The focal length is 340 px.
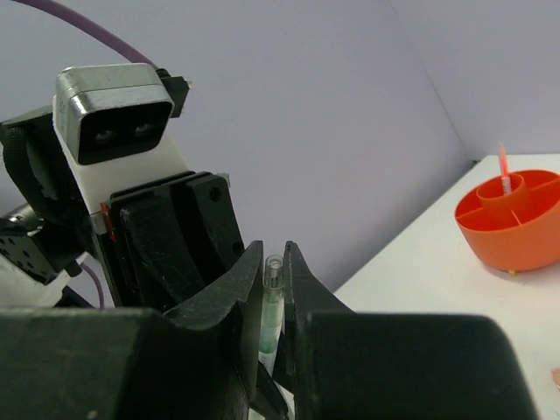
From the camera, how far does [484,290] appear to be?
0.486 meters

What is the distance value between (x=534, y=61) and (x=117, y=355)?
2.523 ft

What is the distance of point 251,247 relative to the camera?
0.450ft

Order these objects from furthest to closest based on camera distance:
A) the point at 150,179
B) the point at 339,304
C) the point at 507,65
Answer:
1. the point at 507,65
2. the point at 150,179
3. the point at 339,304

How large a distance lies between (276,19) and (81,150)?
2.089ft

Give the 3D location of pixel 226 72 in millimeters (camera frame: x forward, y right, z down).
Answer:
(657, -118, -260)

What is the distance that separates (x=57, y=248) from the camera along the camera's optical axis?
0.244 metres

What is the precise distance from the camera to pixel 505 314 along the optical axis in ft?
1.443

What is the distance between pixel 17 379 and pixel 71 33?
69.3cm

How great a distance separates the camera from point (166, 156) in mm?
184

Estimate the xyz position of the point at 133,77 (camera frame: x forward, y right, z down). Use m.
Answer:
(0.149, -0.067, -0.057)

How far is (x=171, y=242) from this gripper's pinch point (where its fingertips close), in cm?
5.2

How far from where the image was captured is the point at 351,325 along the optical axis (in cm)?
3.3

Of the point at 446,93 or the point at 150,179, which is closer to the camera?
the point at 150,179

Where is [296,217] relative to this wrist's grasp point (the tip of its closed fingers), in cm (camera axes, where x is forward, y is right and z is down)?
(59.7, 2.4, 0.2)

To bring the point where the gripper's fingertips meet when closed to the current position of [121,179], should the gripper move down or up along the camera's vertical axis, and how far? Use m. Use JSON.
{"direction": "up", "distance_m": 0.033}

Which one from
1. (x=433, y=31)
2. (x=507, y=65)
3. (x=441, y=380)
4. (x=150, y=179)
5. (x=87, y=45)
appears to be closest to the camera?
(x=441, y=380)

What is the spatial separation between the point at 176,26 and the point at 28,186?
1.706ft

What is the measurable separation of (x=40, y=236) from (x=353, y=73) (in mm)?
685

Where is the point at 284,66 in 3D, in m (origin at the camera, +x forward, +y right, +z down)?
(0.697, -0.006, -0.288)

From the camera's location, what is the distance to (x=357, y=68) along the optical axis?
75.6 centimetres

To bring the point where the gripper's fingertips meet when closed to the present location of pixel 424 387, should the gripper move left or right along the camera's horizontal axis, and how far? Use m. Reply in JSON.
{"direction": "right", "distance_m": 0.018}

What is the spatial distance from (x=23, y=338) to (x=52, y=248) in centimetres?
25.4

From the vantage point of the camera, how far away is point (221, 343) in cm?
6.3

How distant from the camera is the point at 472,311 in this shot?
474 mm

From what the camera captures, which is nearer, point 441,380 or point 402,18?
point 441,380

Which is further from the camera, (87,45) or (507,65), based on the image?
(507,65)
